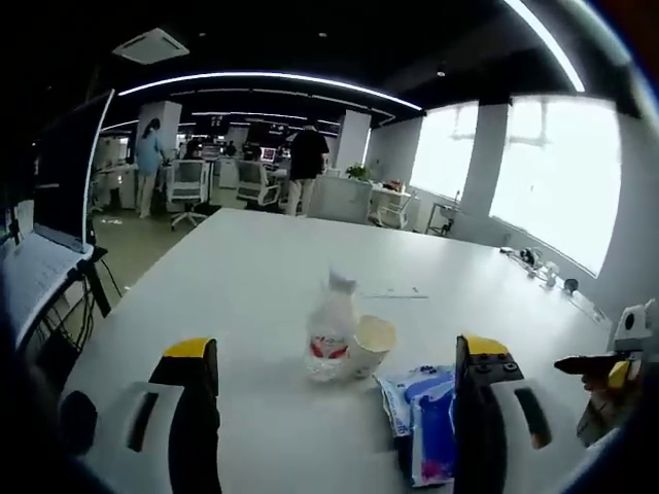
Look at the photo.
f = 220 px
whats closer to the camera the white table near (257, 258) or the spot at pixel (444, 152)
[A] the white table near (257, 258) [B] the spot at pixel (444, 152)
A
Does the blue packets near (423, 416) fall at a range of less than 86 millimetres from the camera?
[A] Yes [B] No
B
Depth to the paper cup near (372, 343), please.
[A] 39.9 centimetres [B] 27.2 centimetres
B
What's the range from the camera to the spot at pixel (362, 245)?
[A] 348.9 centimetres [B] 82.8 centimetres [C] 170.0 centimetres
B
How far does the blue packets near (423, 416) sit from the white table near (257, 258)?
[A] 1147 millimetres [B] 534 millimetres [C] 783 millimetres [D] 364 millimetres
B
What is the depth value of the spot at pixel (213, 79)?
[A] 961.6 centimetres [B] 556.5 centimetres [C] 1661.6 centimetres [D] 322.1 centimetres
D
